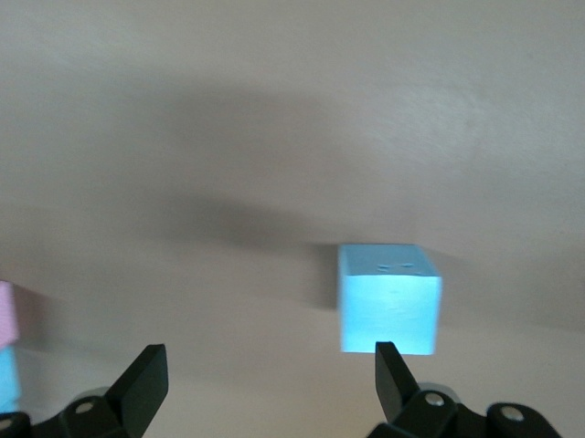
Q1. How far must the jaws travel forward to reach the level of the pink block at (9, 328)? Report lengths in centimetres. A rough figure will do. Just the number.
A1. 16

Q2. how far from the placed blue foam cube at (390, 283) are the gripper tips right now
Report lengths in centimetres. A rough figure will do. Just the number.
A2. 10

Q3. Which way should I jog the tool to line it up with the pink block at (9, 328), left or right?
A3. left

